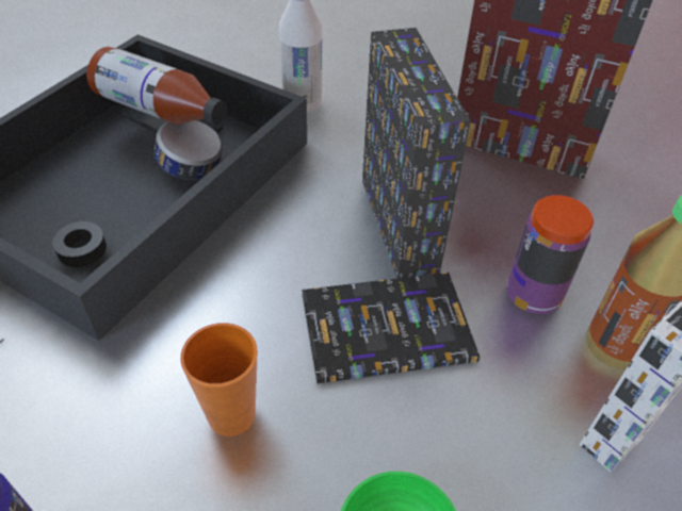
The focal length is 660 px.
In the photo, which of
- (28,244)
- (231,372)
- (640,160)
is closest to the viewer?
(231,372)

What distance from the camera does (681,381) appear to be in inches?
20.33

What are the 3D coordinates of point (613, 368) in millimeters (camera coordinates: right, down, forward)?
(284, 118, 688)

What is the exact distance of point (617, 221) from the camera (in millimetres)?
837

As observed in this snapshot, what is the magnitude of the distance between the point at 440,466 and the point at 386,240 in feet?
0.92

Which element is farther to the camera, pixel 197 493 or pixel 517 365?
pixel 517 365

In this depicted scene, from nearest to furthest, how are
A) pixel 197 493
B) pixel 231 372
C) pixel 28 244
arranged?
pixel 197 493, pixel 231 372, pixel 28 244

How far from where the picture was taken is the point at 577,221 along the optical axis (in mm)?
652

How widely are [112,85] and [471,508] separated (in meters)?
0.66

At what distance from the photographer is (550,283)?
68.9 centimetres

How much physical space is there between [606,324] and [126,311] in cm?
50.5

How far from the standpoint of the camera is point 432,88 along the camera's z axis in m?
0.65

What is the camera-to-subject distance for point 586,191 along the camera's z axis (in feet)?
2.87

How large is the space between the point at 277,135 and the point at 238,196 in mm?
96

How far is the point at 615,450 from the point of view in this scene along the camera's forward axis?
59.1 cm

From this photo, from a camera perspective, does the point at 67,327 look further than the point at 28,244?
No

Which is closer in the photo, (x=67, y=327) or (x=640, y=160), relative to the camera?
(x=67, y=327)

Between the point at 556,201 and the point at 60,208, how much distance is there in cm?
59.4

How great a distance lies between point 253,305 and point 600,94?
0.49 metres

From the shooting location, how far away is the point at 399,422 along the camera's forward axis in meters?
0.64

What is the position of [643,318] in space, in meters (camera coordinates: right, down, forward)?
(0.287, 0.060, 0.626)

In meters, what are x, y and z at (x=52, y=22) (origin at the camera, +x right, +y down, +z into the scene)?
(-0.499, -0.403, 1.142)

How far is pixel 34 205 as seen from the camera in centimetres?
83.1
